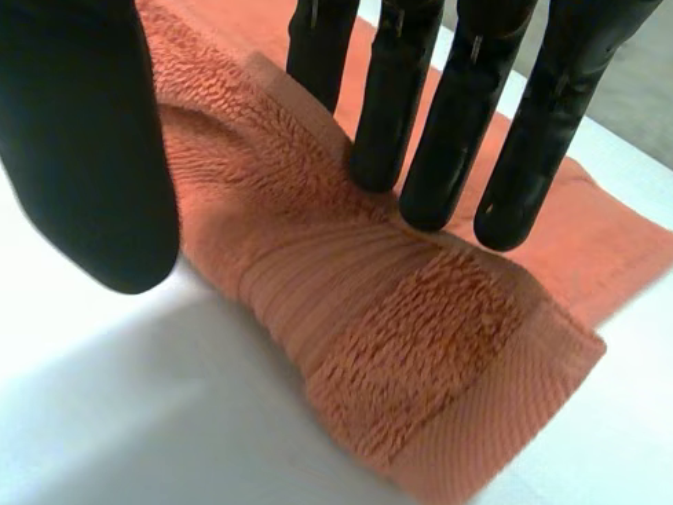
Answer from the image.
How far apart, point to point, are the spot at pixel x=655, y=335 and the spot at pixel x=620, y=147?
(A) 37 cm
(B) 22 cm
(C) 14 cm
A
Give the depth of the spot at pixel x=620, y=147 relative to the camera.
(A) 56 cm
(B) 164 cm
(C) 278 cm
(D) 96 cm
A
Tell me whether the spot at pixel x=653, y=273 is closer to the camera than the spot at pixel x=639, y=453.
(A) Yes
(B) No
B
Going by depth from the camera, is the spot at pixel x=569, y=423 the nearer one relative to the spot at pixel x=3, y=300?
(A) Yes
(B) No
B
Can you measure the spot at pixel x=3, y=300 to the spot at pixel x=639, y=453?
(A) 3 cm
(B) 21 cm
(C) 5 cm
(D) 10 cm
B
